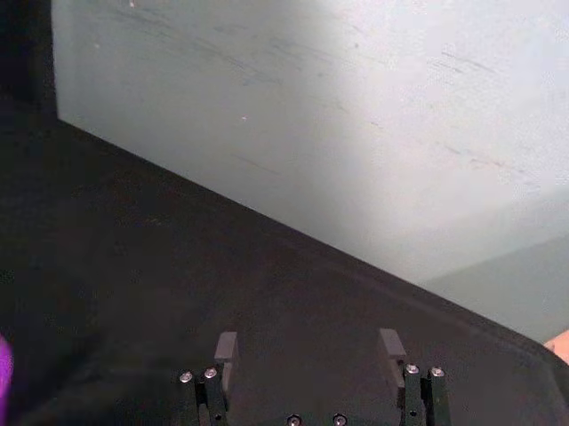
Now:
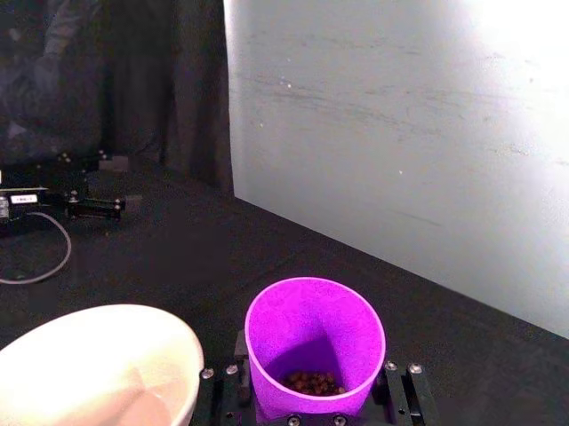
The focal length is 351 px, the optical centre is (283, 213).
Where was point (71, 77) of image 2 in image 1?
out of view
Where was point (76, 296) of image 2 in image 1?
out of view
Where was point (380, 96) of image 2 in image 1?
[228, 35]
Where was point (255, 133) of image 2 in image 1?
[89, 55]
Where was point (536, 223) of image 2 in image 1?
[350, 175]
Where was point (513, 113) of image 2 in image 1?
[341, 72]
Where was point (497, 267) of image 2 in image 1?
[319, 213]
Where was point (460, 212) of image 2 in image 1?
[292, 161]
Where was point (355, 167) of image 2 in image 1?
[199, 108]
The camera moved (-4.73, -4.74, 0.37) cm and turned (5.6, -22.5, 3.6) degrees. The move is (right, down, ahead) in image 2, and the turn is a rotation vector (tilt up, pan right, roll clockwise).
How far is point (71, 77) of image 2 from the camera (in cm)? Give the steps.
In image 1: out of view, so can't triangulate
Depth by eye ~ 72.3 cm
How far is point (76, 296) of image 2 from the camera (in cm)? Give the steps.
In image 1: out of view, so can't triangulate
Depth by eye ~ 38.7 cm
